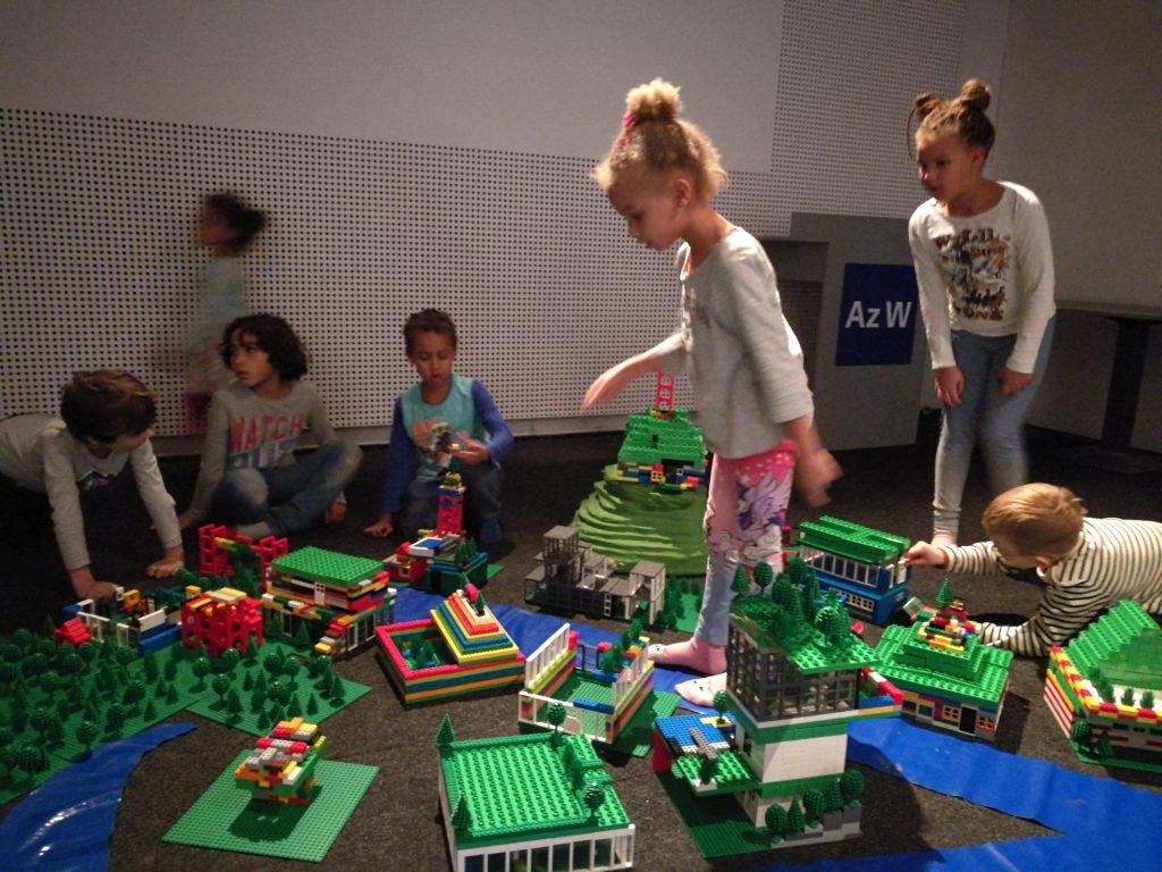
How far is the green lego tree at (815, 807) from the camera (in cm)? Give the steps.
Edge pixels: (814, 787), (814, 826)
Physical size ≈ 7.7 cm
Apparent size = 826 - 787 = 39 px
Focal length ≈ 880 px
Distance from the camera = focal length * physical size / apparent size = 880 * 7.7 / 39 = 173.7 cm
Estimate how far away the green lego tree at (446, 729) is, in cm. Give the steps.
Edge pixels: (443, 716), (451, 745)
Physical size ≈ 5.9 cm
Apparent size = sqrt((451 - 443)^2 + (745 - 716)^2) = 30 px
Distance from the camera = focal length * physical size / apparent size = 880 * 5.9 / 30 = 173.1 cm
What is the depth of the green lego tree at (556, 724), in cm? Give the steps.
Edge pixels: (557, 702), (554, 748)
Physical size ≈ 9.9 cm
Apparent size = sqrt((557 - 554)^2 + (748 - 702)^2) = 46 px
Distance from the camera = focal length * physical size / apparent size = 880 * 9.9 / 46 = 189.4 cm
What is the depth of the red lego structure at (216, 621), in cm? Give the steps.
Edge pixels: (179, 621), (262, 621)
Physical size ≈ 23.0 cm
Apparent size = 262 - 179 = 83 px
Distance from the camera = focal length * physical size / apparent size = 880 * 23.0 / 83 = 243.9 cm
